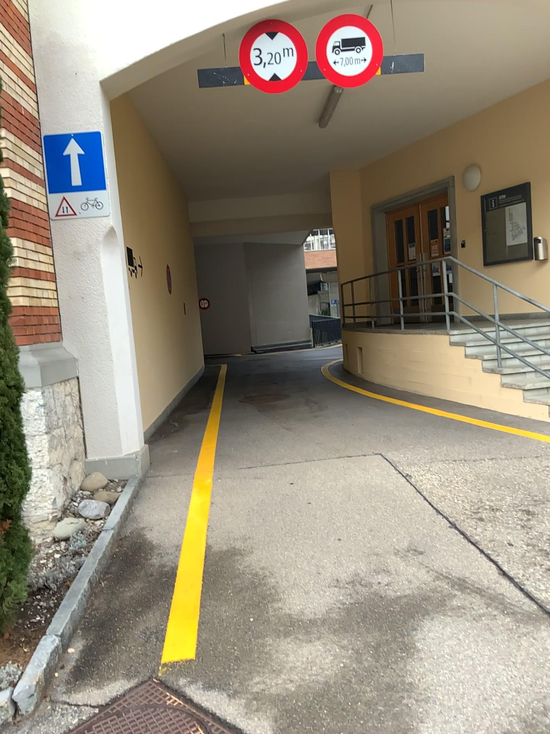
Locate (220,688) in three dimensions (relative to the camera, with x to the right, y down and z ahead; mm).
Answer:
(-219, 1356, 2514)

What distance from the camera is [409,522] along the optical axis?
401 cm

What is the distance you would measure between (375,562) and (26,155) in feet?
12.0

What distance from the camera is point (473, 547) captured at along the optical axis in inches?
140

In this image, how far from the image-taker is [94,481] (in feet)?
16.3

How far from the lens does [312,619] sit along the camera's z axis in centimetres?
297

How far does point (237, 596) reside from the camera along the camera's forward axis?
3.26 meters

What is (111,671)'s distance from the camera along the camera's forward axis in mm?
2707

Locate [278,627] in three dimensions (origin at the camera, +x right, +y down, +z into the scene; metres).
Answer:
(0.02, 1.29, 2.92)

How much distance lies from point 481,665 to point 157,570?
1.92 meters

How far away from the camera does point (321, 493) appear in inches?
184

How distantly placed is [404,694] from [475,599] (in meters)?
0.79

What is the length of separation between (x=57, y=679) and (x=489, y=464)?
356cm

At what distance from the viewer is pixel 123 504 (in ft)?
15.1

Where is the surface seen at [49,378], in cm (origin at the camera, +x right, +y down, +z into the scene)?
(-176, 15, 477)

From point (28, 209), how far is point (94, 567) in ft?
8.59

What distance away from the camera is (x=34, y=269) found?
15.1 ft
